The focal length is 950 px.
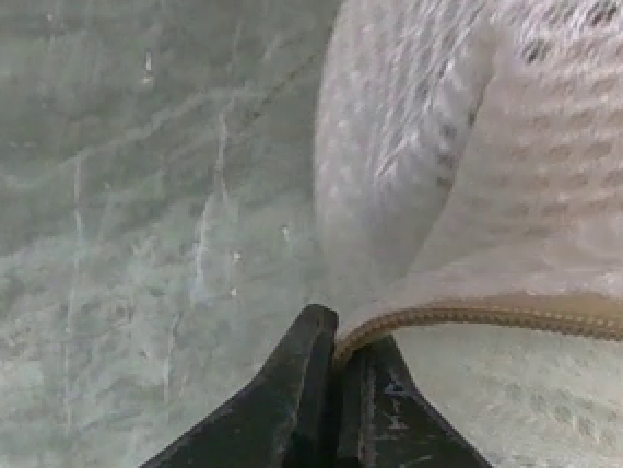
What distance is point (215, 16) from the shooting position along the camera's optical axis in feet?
0.71

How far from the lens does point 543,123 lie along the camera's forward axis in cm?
11.4

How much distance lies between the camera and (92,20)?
0.21m

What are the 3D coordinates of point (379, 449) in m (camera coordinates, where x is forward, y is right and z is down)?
(0.089, 0.007, 0.020)

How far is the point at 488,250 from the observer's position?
0.12 metres

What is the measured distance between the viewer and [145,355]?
0.23 meters

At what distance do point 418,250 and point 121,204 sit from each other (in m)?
0.10

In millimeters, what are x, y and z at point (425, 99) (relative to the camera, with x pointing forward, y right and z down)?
(131, 16, -19)

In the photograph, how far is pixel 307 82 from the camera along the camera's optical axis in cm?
22.8

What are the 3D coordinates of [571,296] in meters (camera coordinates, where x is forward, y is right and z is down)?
(0.107, 0.030, 0.007)

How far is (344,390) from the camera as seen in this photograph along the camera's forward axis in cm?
10.8

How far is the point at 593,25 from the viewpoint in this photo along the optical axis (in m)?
0.11

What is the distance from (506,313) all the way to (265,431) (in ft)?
0.11

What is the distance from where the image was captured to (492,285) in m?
0.11
